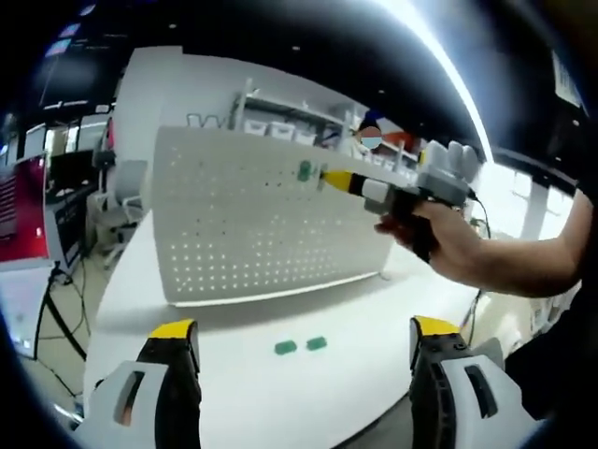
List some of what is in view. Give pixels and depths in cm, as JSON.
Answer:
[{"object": "white counter", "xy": [234, 393], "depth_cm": 22.1}, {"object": "white perforated mounting plate", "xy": [243, 233], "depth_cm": 38.7}]

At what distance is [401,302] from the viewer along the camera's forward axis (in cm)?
54.0

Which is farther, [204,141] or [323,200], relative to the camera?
[323,200]

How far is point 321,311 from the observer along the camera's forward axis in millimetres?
468

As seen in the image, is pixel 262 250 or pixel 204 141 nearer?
pixel 204 141

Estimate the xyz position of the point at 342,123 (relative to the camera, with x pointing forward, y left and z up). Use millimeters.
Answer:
(2583, -588, 1534)

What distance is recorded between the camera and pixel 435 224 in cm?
18.0

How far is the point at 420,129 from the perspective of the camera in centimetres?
373.6

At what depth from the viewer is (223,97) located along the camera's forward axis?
2.166m

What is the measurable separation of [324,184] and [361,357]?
38.6 cm

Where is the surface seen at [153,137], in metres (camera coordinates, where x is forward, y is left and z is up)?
(1.797, 1.886, 1.165)

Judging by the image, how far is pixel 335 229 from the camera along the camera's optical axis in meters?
0.509

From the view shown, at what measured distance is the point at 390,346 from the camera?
1.200ft

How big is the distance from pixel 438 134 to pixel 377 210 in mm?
5236

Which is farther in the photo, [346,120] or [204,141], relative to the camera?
[346,120]

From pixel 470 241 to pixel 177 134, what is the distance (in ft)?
1.423

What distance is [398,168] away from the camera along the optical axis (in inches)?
136.83

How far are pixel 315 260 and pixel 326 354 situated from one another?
0.244 m
